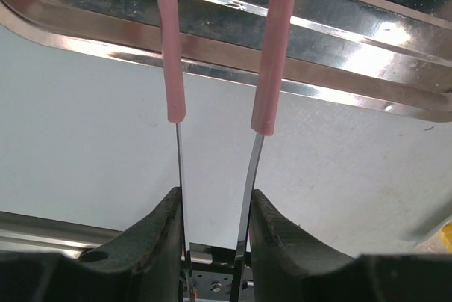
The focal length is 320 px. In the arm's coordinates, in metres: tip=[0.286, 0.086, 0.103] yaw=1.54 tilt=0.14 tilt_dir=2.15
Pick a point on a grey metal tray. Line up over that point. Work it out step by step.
Grey metal tray: at (413, 45)
Going straight down, the gripper lands at: (203, 81)
Offset right in the picture ~ 0.142 m
Offset up in the picture ~ 0.018 m
Picture right, in the arm's axes = (cos(yaw), sin(yaw)) = (cos(1.54), sin(1.54)) = (0.031, 1.000)
Picture up, in the arm's axes = (-sin(yaw), cos(yaw)) = (-1.000, 0.031)
Move = offset right * picture right + offset up * picture up = 0.142 * (0.031, 1.000) + 0.018 * (-1.000, 0.031) = (-0.014, 0.143) m
New position = tip + move = (0.286, 0.086) + (-0.014, 0.143) = (0.272, 0.229) m
Length of the move = sqrt((-0.014)**2 + 0.143**2) = 0.144 m
Lined up already (within 0.02 m)? 0.144 >= 0.02, so no
